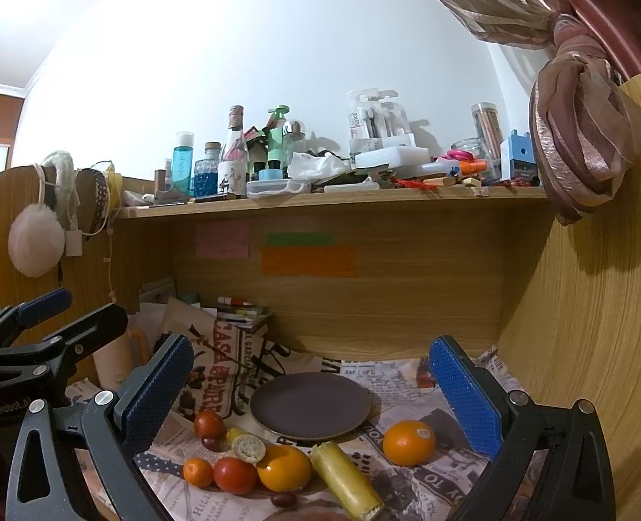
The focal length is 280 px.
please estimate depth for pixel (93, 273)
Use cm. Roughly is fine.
40 centimetres
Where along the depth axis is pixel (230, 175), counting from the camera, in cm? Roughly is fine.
40 centimetres
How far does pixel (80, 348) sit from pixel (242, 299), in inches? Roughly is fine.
21 inches
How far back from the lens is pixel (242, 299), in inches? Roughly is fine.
25 inches
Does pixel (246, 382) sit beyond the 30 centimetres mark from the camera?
yes
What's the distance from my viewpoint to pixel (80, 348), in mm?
91 millimetres
